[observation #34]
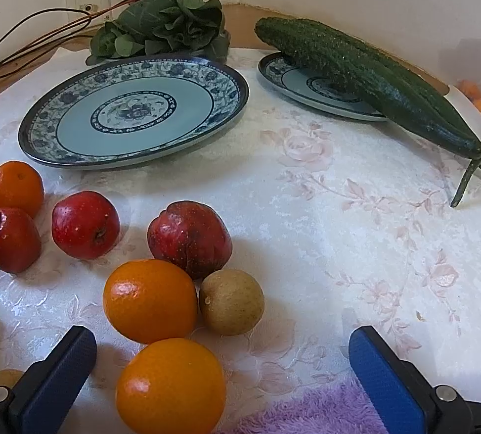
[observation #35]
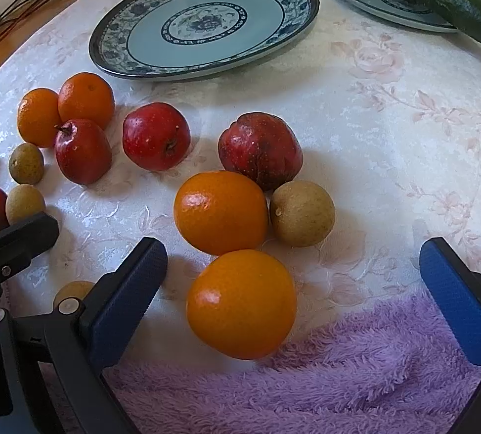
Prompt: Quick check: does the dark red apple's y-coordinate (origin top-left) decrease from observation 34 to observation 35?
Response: yes

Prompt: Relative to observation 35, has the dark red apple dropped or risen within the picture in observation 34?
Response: dropped

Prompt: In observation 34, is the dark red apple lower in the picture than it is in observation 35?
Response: yes

